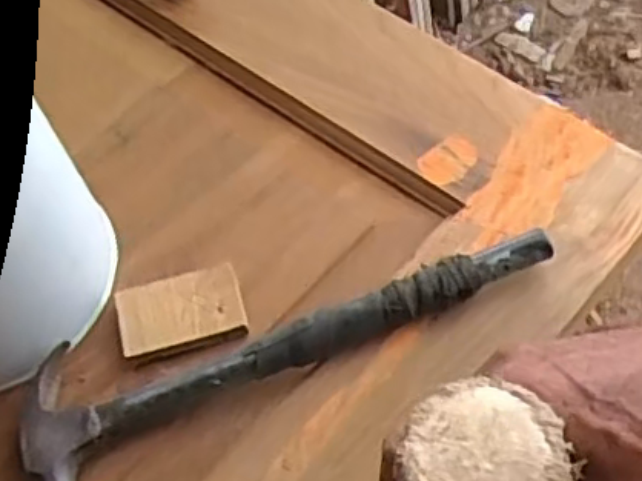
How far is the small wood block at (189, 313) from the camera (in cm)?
58.5
